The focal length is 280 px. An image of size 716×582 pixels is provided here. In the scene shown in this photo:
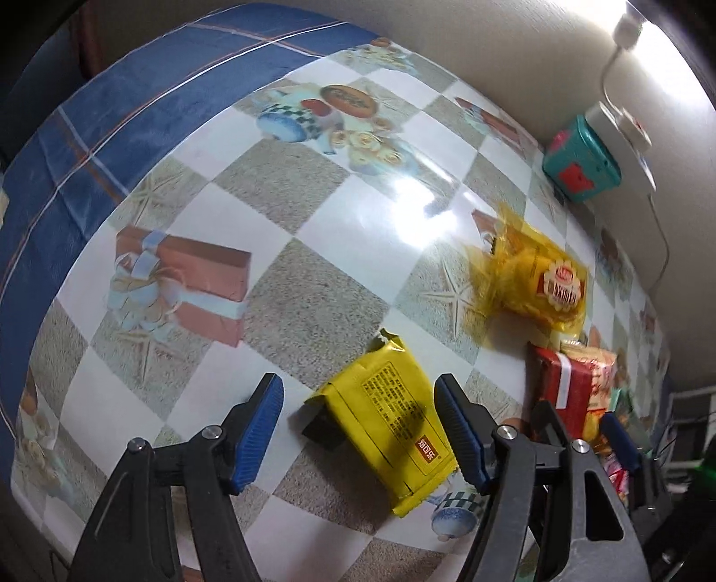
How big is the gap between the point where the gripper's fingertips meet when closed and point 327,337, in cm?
2.7

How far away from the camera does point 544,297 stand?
149 millimetres

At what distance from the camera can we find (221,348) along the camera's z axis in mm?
124

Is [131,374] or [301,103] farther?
[301,103]

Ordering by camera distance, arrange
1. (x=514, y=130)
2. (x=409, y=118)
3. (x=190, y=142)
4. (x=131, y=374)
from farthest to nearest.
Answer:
(x=514, y=130) → (x=409, y=118) → (x=190, y=142) → (x=131, y=374)

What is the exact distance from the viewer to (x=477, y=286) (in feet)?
0.572

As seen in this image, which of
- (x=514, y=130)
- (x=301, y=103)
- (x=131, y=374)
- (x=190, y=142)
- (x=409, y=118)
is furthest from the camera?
(x=514, y=130)

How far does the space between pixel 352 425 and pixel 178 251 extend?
0.421 feet

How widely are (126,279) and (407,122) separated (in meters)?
0.238

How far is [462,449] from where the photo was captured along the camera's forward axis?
80mm

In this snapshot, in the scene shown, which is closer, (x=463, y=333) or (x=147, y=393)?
(x=147, y=393)

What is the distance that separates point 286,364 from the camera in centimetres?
13.2

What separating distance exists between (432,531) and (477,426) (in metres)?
0.117

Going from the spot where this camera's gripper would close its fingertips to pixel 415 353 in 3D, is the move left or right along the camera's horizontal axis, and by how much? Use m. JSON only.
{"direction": "right", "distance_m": 0.034}

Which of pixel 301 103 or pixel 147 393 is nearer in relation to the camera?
pixel 147 393

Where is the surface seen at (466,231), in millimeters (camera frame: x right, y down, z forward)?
(79, -55, 182)

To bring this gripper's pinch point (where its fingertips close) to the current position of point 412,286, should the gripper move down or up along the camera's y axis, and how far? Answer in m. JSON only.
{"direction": "up", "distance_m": 0.047}

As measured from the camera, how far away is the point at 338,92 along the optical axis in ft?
0.602

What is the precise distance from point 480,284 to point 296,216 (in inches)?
5.04

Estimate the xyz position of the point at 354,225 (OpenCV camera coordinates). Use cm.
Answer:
(-0.2, -4.9, 15.8)

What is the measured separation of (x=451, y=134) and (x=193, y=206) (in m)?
0.224

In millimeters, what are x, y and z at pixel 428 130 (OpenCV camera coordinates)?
(62, -156, 199)

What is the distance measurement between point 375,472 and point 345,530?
50 mm

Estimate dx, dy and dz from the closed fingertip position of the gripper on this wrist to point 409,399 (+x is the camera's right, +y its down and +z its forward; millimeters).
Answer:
(26, 9, -4)

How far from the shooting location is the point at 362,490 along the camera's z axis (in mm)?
127

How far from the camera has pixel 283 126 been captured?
161 millimetres

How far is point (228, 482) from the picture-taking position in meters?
0.052
